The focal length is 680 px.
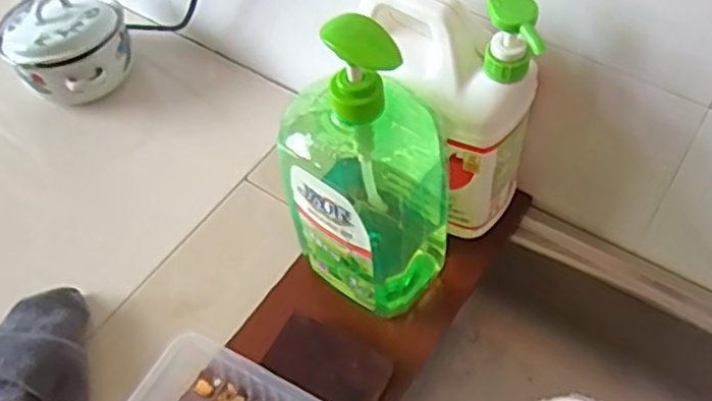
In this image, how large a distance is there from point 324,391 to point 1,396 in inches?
10.66

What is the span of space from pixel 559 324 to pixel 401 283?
1.576 ft

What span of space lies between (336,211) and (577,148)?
26.7 centimetres

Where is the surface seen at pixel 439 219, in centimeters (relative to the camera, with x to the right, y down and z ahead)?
(7.1, 1.6, 56.9)

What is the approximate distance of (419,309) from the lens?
2.065 ft

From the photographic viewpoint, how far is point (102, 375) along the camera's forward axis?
0.63 metres

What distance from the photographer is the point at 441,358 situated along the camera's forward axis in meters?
0.75

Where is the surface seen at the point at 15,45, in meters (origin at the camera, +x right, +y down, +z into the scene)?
(-0.358, -0.164, 0.748)

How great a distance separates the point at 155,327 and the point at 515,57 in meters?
0.41

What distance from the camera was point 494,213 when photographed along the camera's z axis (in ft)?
2.02

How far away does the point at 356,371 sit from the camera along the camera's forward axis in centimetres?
56.4

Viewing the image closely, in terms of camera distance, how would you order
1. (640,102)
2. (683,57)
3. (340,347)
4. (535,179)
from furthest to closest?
(535,179), (340,347), (640,102), (683,57)

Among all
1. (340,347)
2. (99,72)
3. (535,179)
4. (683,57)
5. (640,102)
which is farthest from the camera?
(99,72)

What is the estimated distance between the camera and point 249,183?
0.74m

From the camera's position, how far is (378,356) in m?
0.57

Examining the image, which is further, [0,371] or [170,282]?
[170,282]

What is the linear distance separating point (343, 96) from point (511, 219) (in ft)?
0.91

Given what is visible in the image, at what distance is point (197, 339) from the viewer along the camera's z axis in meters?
0.59

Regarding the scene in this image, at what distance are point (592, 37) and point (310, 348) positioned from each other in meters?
0.33

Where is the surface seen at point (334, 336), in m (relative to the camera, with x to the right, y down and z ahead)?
(-0.017, 0.115, 0.578)

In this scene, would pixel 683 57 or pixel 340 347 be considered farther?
pixel 340 347

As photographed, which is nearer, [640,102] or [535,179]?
[640,102]

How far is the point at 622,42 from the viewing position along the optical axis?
487 millimetres
